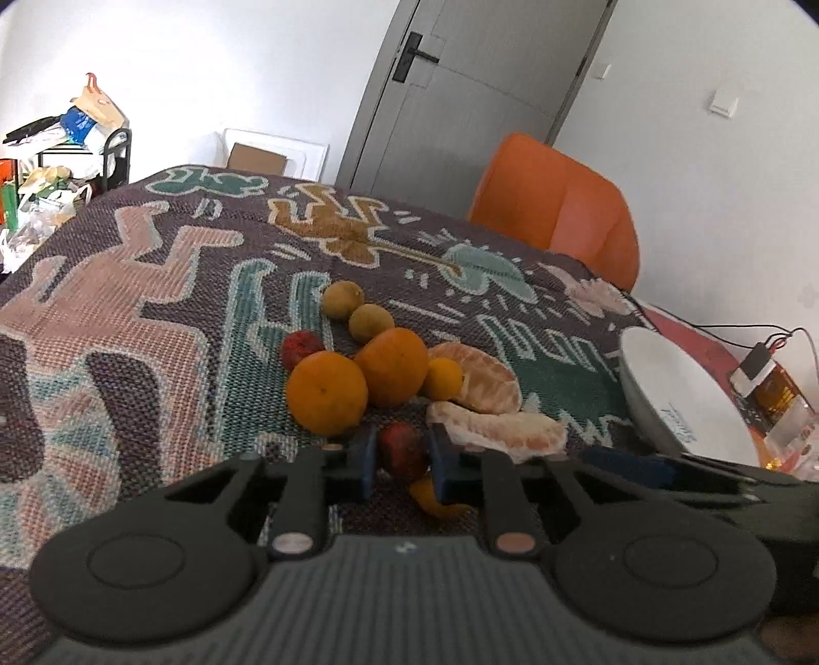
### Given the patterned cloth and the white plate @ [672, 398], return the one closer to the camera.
the patterned cloth

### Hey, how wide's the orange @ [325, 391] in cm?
3.8 cm

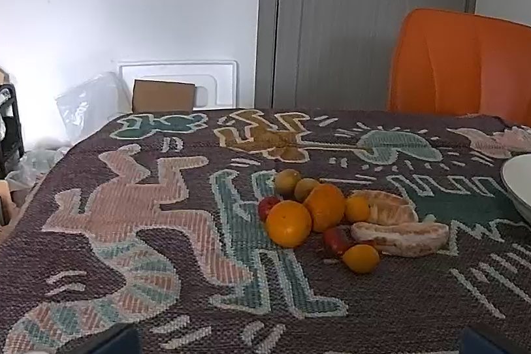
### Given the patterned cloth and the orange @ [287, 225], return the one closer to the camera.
the patterned cloth

